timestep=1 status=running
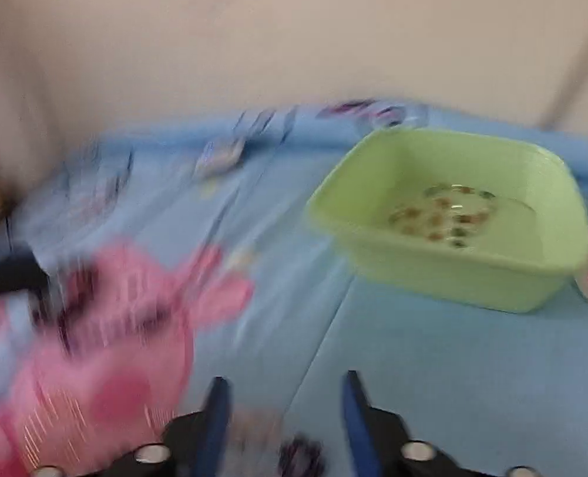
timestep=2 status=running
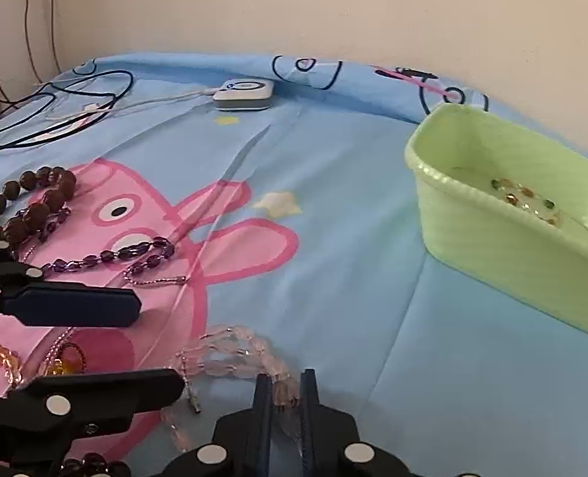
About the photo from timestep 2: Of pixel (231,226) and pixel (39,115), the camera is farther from pixel (39,115).
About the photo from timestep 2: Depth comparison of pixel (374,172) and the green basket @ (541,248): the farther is pixel (374,172).
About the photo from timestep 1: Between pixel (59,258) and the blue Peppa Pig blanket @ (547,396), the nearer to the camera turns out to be the blue Peppa Pig blanket @ (547,396).
